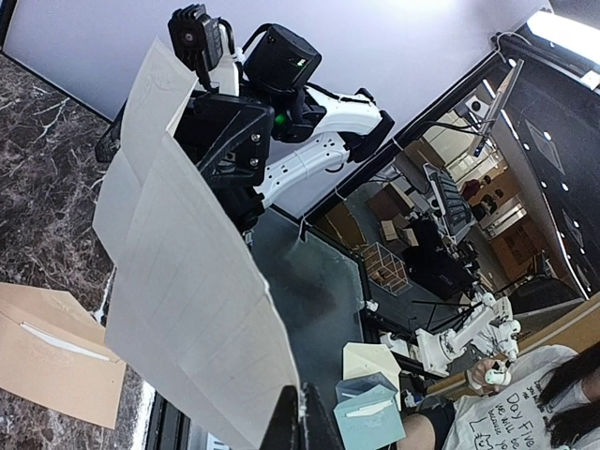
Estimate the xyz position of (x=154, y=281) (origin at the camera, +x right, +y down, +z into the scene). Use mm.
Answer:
(-60, 24, 131)

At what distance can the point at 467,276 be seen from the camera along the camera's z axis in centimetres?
338.4

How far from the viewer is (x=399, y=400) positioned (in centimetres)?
71.3

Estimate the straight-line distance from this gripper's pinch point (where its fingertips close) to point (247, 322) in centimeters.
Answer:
3.1

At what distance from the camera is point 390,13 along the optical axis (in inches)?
21.52

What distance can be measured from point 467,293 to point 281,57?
161.06 inches

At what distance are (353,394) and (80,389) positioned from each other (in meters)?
0.54

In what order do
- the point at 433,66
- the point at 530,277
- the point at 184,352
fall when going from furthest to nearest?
the point at 530,277, the point at 433,66, the point at 184,352

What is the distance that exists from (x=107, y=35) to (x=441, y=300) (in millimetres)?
4092

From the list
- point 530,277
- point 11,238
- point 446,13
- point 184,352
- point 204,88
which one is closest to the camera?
point 184,352

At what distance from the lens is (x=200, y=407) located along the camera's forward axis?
0.444 ft

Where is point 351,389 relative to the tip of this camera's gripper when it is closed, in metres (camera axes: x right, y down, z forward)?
(0.127, 0.302, 0.541)

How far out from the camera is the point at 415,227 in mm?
3647

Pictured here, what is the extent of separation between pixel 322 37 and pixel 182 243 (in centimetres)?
63.1

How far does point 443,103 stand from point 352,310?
58.3 cm

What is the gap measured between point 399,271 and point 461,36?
101.41 inches

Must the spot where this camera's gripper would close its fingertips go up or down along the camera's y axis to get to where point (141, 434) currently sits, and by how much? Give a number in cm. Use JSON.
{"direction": "down", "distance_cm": 22.1}

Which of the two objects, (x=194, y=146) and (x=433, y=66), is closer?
(x=194, y=146)

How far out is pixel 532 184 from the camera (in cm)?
422.1

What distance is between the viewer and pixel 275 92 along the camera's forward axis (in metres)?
0.32

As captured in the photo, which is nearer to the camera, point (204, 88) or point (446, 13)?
point (204, 88)

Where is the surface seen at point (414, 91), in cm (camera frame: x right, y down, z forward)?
(28.4, -31.2, 66.4)

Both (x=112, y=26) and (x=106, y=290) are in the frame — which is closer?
(x=106, y=290)

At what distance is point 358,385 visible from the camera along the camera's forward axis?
2.112 ft

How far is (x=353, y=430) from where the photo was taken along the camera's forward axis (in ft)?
1.83

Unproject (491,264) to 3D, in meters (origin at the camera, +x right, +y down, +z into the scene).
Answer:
(3.050, 0.587, 4.247)

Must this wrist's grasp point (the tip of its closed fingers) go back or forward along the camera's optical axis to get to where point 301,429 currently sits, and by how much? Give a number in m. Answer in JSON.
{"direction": "back", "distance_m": 0.025}
